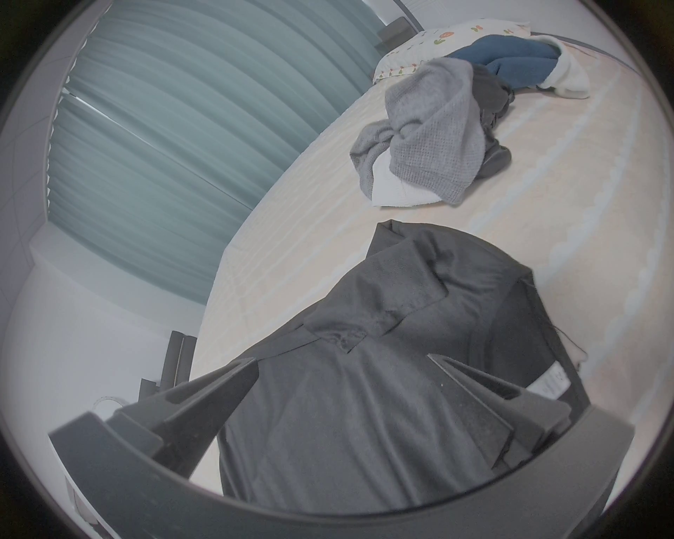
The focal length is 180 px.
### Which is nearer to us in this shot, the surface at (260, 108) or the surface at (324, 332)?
the surface at (324, 332)

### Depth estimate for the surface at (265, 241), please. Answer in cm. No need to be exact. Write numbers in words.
fifty-six centimetres

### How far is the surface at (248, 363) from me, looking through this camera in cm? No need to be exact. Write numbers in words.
eight centimetres

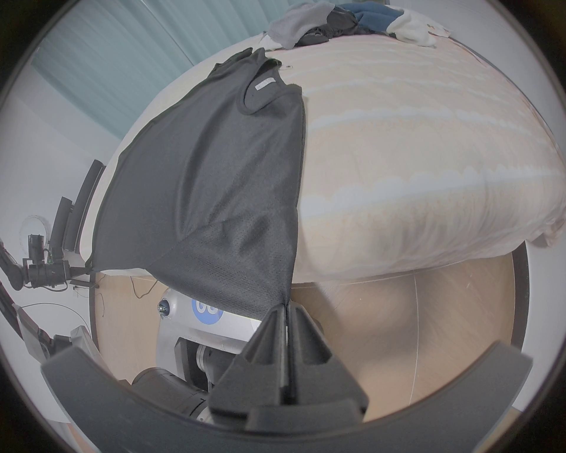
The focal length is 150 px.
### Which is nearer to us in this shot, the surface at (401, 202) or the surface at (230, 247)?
the surface at (401, 202)

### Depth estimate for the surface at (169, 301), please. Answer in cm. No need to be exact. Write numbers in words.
thirty-one centimetres

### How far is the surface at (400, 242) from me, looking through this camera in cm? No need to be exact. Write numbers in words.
ten centimetres

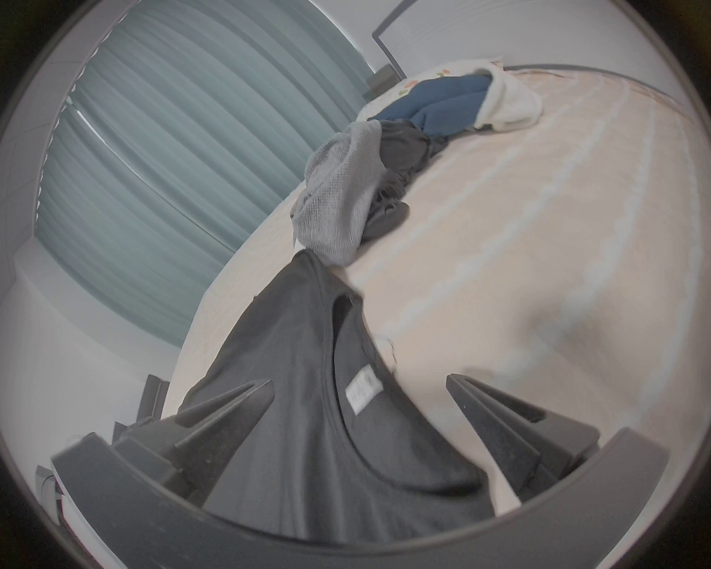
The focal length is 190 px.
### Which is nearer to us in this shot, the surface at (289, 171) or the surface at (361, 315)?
the surface at (361, 315)

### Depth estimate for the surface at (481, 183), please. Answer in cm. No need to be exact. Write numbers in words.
seventeen centimetres

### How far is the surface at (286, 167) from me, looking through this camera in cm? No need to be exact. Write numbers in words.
one hundred seventeen centimetres

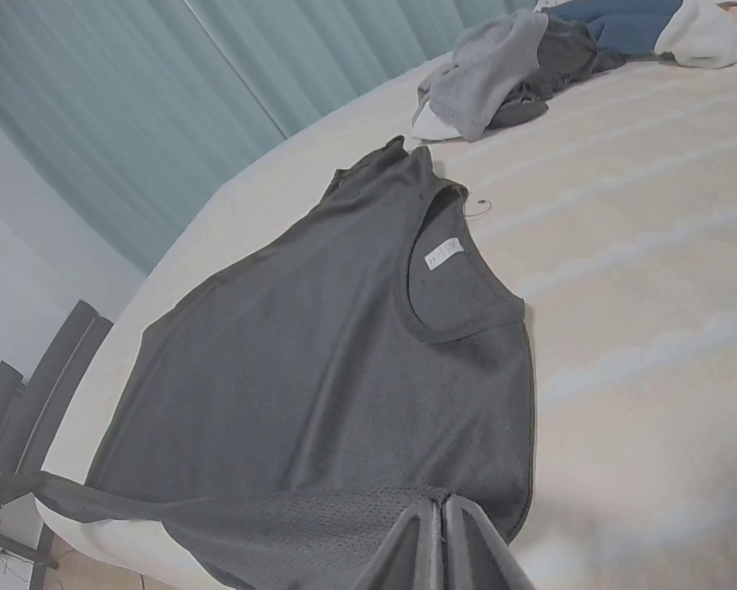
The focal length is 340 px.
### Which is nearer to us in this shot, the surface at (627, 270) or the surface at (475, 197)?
the surface at (627, 270)

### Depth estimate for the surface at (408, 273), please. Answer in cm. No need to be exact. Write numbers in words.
twenty-seven centimetres

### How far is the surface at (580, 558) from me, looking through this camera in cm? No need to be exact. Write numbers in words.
ten centimetres

